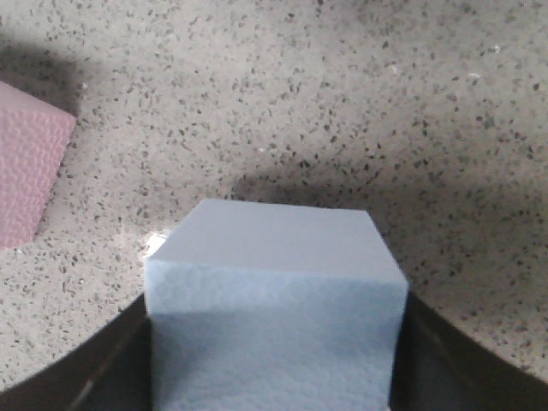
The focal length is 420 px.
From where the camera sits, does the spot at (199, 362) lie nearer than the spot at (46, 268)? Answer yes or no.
yes

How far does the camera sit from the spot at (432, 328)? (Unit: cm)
about 8.6 centimetres

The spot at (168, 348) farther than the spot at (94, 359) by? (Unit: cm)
about 2.1 centimetres

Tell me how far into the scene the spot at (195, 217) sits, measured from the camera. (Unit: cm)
about 12.7 centimetres

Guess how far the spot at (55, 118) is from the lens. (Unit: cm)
about 16.5 centimetres

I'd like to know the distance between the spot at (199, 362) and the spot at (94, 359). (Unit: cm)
about 2.8 centimetres

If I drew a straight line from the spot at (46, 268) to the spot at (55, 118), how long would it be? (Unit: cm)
about 6.8 centimetres

